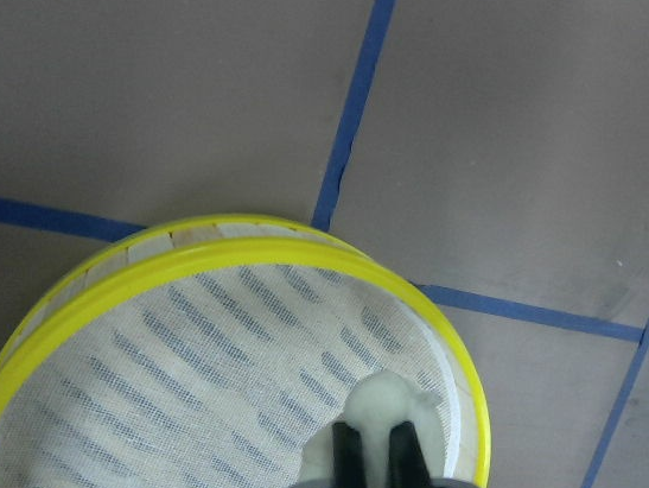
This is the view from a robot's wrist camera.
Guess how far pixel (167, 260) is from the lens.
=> 18.9 centimeters
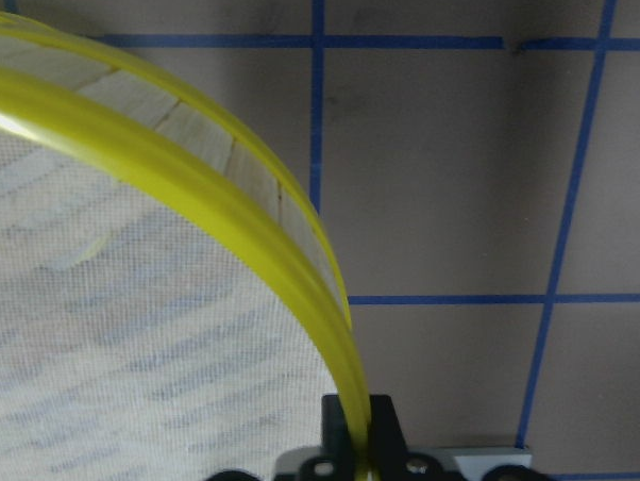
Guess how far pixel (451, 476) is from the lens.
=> 11.0 centimeters
